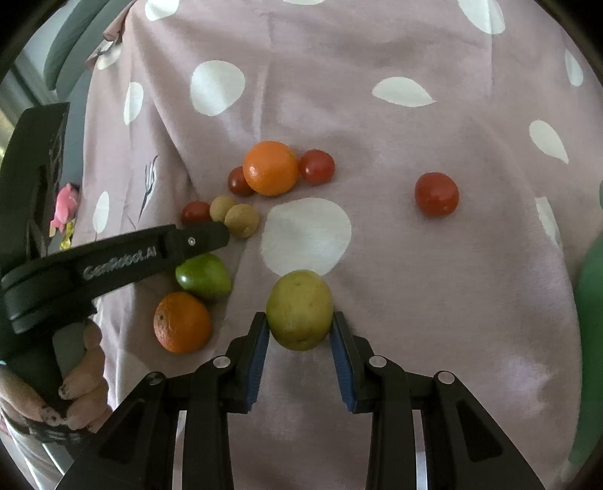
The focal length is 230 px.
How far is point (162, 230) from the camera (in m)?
0.09
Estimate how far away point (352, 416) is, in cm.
9.5
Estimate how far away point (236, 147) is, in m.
0.20
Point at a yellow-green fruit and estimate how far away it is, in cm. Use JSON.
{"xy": [300, 302], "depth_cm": 10.3}
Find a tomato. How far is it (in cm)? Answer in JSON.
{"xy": [436, 191], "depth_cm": 12.0}
